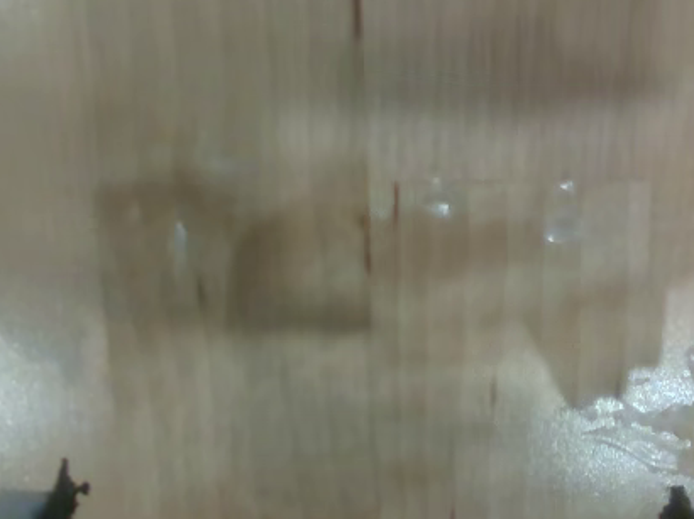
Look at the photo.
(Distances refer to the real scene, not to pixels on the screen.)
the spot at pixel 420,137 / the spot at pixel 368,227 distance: 1.6 cm.
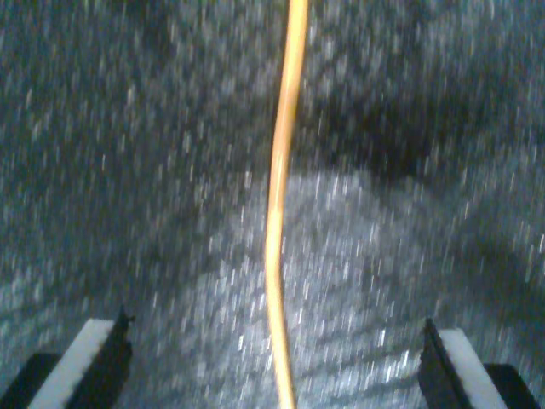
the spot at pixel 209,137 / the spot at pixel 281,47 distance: 4.3 cm.
